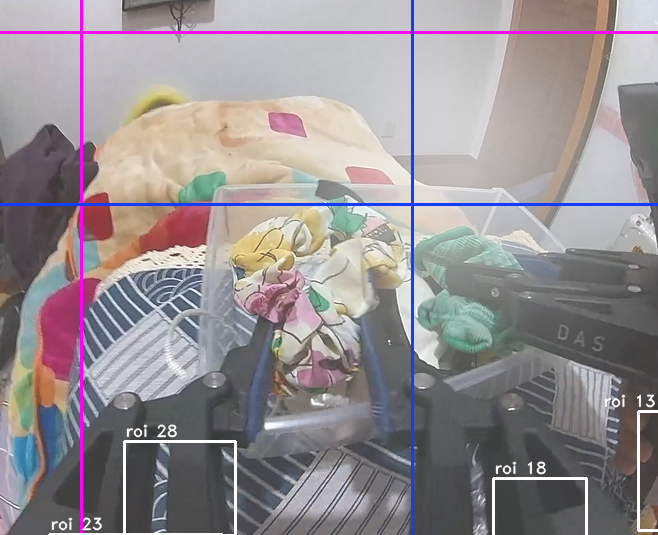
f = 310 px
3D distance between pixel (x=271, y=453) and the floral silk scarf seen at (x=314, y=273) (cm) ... 9.6
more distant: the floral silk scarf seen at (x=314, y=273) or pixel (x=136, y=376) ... pixel (x=136, y=376)
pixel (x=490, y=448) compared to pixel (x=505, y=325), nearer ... pixel (x=490, y=448)
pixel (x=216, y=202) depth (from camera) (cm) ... 17.5
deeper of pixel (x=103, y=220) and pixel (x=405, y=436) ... pixel (x=103, y=220)
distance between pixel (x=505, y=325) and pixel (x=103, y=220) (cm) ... 56.2
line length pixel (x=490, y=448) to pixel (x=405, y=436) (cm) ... 2.5
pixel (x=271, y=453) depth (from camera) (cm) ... 13.3
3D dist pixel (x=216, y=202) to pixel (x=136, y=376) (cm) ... 12.2
